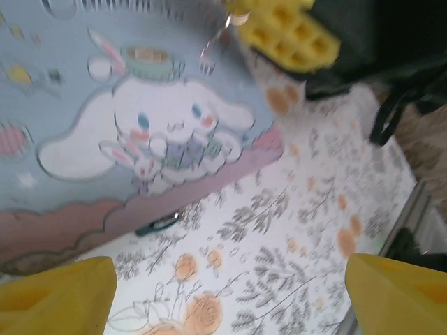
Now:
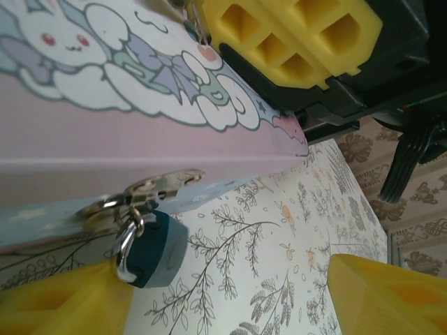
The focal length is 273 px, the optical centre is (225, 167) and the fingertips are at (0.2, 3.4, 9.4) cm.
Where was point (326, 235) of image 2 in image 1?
[332, 172]
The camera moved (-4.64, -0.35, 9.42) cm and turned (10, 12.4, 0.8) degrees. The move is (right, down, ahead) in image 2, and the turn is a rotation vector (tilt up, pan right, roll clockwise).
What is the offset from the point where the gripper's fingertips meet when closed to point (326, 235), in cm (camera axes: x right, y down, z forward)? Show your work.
Same point in image 1: (332, 172)
Lens distortion: small
With the camera's turn undone = (332, 172) rotated by (-10, -12.4, -0.8) degrees = (270, 218)
Disparity in x = 270 - 326 = -56 px
Pixels from centre = 270 - 225 = 45 px
Depth = (focal length * move right - pixels from centre * move ahead) / disparity = (273 * (-4.64) - 45 * 9.42) / (-56) = (-1266.72 - 423.9) / (-56) = -1690.62 / (-56) = 30.2 cm
Right of the camera = (x - centre x) * depth / focal length = (326 - 225) * 30.2 / 273 = 11.2 cm
Down from the camera = (y - centre y) * depth / focal length = (235 - 167) * 30.2 / 273 = 7.5 cm
From the fingertips = (right, down, depth) - fingertips = (11.2, 7.5, 30.2) - (0.2, 3.4, 9.4) = (11.0, 4.1, 20.8) cm
Would closing now pinch that exact spot? no
